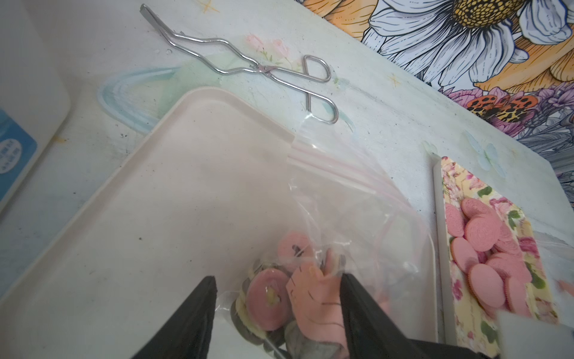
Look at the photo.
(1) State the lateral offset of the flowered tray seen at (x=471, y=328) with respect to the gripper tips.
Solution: 0.213 metres right.
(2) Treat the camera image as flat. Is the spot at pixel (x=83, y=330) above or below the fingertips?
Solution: Below.
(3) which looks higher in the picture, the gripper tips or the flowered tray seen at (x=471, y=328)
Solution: The gripper tips.
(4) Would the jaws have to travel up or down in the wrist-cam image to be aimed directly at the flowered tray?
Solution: Down.
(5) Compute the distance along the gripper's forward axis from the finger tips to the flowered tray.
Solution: 0.065 metres.
